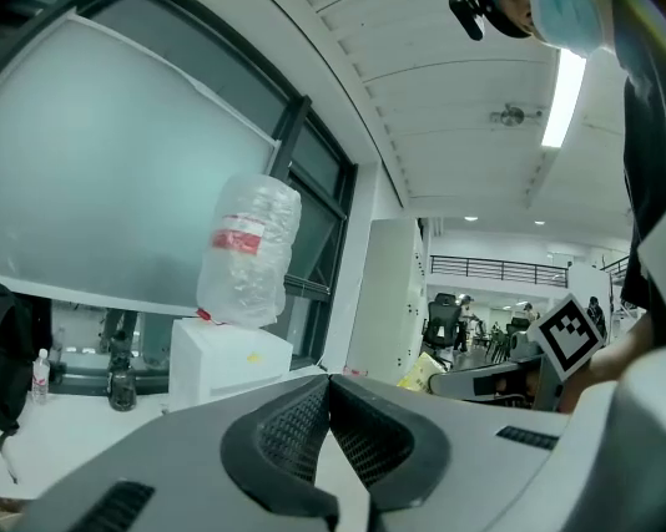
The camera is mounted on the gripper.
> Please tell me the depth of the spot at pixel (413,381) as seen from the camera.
~20.3 centimetres
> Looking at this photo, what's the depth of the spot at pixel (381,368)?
~153.8 centimetres
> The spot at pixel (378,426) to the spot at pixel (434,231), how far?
~533.9 centimetres
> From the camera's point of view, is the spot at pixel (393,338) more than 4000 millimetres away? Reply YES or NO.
NO
